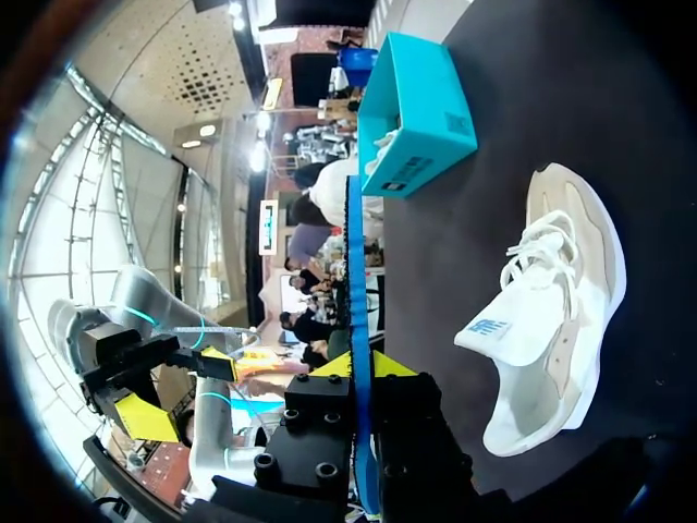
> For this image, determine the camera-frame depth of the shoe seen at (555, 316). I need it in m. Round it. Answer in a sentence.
The shoe seen at (555, 316) appears at a camera distance of 0.11 m.
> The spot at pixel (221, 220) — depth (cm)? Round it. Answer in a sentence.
From the viewpoint of this photo, the spot at pixel (221, 220) is 570 cm away.
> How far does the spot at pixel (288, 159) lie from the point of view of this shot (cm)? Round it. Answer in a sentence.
Relative to the camera, the spot at pixel (288, 159) sits at a depth of 563 cm.
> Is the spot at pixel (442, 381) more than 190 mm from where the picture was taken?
Yes.
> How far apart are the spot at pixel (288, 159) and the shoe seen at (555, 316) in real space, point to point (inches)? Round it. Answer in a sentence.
Measured point to point, the spot at pixel (288, 159) and the shoe seen at (555, 316) are 263 in apart.
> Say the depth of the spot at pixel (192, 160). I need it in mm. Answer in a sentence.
The range from the camera to the spot at pixel (192, 160) is 4628 mm.
